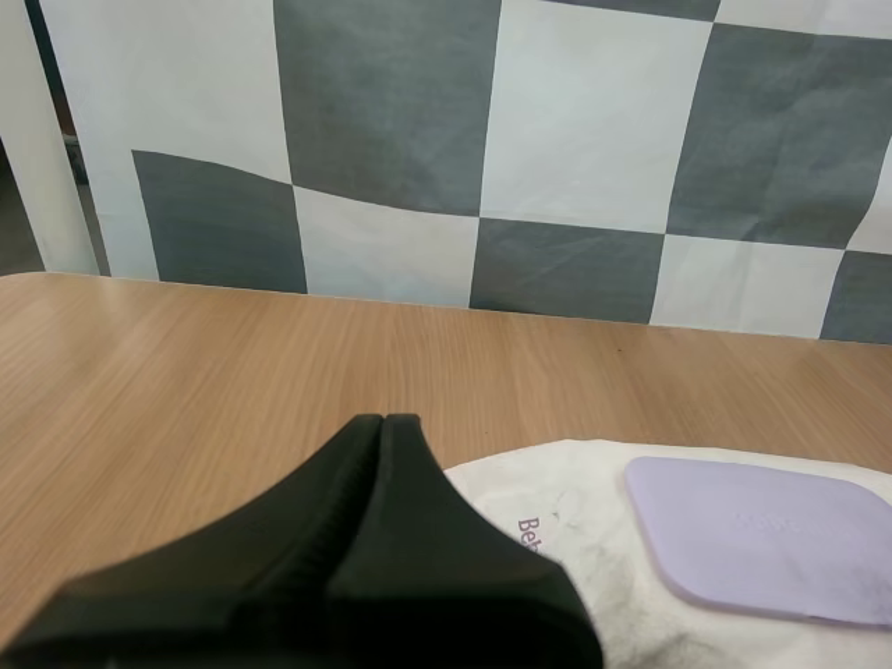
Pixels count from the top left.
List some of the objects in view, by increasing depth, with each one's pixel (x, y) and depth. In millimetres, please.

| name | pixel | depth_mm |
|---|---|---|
| purple plastic lid | [767, 541] | 183 |
| white cloth | [567, 499] | 215 |
| checkered curtain | [696, 163] | 426 |

